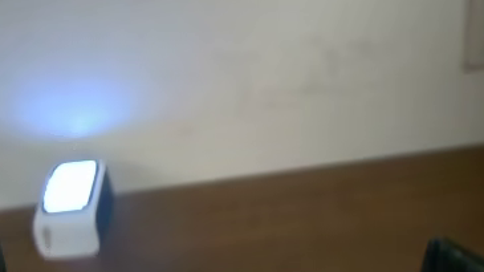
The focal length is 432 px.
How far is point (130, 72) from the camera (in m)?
0.632
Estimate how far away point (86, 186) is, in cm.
61.2
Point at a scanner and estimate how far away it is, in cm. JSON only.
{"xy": [68, 210], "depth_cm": 58.6}
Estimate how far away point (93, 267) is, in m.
0.570
